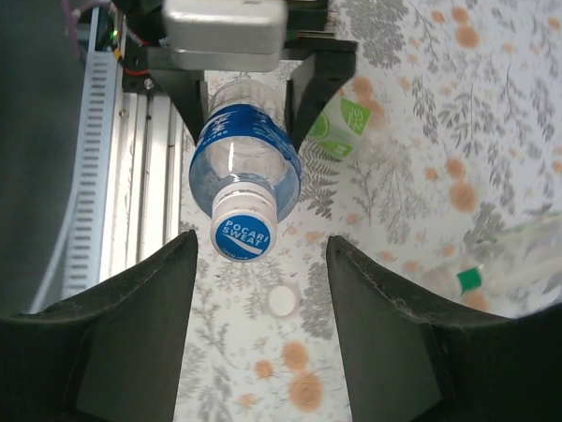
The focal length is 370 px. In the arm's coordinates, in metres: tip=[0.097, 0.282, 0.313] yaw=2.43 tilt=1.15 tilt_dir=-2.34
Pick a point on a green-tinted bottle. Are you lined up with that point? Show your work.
Green-tinted bottle: at (339, 127)
Where the gripper would land if lowered vertically: (258, 247)
Gap right in the picture ≈ 0.120 m
Gap up in the picture ≈ 0.179 m
Picture right, in the arm's axes = (cos(yaw), sin(yaw)) = (cos(2.43), sin(2.43)) = (-0.757, 0.653)
Picture up, in the arm's axes = (-sin(yaw), cos(yaw)) = (-0.653, -0.757)
Move = gap right × picture right + gap up × picture up = 0.120 × (-0.757, 0.653) + 0.179 × (-0.653, -0.757) = (-0.208, -0.057) m
Goal = tip + move = (0.097, 0.282) + (-0.208, -0.057) = (-0.111, 0.225) m
Distance to move = √((-0.208)² + (-0.057)²) = 0.216 m
Lined up (within 0.02 m)? 0.216 ≥ 0.02, so no
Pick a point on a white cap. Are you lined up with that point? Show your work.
White cap: at (283, 299)
Where the gripper would land if lowered vertically: (258, 247)
Gap right in the picture ≈ 0.061 m
Gap up in the picture ≈ -0.022 m
Picture right, in the arm's axes = (cos(yaw), sin(yaw)) = (cos(2.43), sin(2.43)) = (-0.757, 0.653)
Picture up, in the arm's axes = (-sin(yaw), cos(yaw)) = (-0.653, -0.757)
Move = gap right × picture right + gap up × picture up = 0.061 × (-0.757, 0.653) + (-0.022) × (-0.653, -0.757) = (-0.032, 0.056) m
Goal = tip + move = (0.097, 0.282) + (-0.032, 0.056) = (0.065, 0.338) m
Distance to move = √((-0.032)² + 0.056²) = 0.064 m
Lined up (within 0.02 m)? 0.064 ≥ 0.02, so no
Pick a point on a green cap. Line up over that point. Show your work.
Green cap: at (468, 278)
Where the gripper would land if lowered vertically: (258, 247)
Gap right in the picture ≈ 0.275 m
Gap up in the picture ≈ 0.003 m
Picture right, in the arm's axes = (cos(yaw), sin(yaw)) = (cos(2.43), sin(2.43)) = (-0.757, 0.653)
Picture up, in the arm's axes = (-sin(yaw), cos(yaw)) = (-0.653, -0.757)
Move = gap right × picture right + gap up × picture up = 0.275 × (-0.757, 0.653) + 0.003 × (-0.653, -0.757) = (-0.210, 0.177) m
Goal = tip + move = (0.097, 0.282) + (-0.210, 0.177) = (-0.113, 0.459) m
Distance to move = √((-0.210)² + 0.177²) = 0.275 m
Already lined up (within 0.02 m)? 0.275 ≥ 0.02, so no
